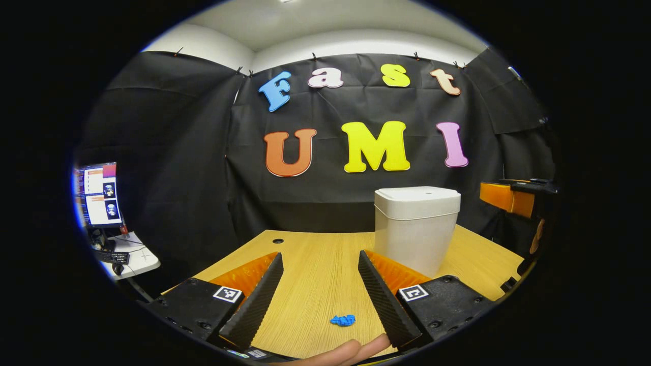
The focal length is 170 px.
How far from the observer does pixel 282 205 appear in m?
0.84

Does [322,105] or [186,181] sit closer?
[186,181]

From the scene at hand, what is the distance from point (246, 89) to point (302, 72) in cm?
44.8

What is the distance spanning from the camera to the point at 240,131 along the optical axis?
0.89m

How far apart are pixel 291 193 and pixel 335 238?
36.3 centimetres

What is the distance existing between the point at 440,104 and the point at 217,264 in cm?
143.0

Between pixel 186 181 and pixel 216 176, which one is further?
pixel 216 176

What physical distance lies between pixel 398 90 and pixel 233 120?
3.648 ft

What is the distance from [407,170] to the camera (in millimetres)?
821

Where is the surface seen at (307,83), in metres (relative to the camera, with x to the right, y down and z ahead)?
(-0.114, -0.811, 0.904)

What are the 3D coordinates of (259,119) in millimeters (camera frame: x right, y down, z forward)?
(-427, -505, 935)

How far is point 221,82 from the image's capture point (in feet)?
2.38

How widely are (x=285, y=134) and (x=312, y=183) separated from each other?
0.37m

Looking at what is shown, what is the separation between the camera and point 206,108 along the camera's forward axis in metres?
0.68

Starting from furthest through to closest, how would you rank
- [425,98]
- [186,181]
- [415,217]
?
[425,98] > [186,181] > [415,217]

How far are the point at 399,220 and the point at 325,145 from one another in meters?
0.70

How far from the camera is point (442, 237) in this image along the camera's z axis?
0.890 ft

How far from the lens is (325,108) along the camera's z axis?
885mm

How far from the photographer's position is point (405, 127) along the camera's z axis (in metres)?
0.81

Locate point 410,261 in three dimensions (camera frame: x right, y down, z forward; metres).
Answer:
(0.190, 0.185, 0.286)

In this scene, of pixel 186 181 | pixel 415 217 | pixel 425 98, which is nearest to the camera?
pixel 415 217

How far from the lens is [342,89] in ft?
2.81

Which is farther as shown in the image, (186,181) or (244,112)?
(244,112)
